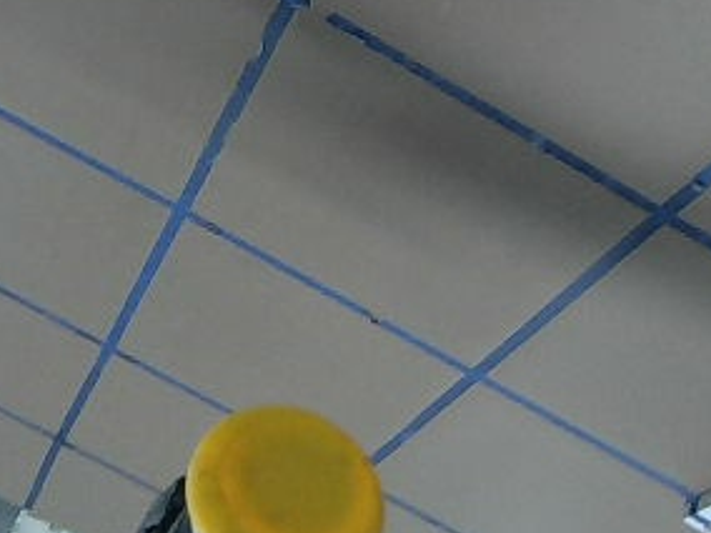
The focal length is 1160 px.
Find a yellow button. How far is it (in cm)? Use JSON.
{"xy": [284, 491], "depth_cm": 28.7}
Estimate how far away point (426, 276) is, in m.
0.77
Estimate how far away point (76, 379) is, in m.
1.05
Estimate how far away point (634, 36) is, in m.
0.57
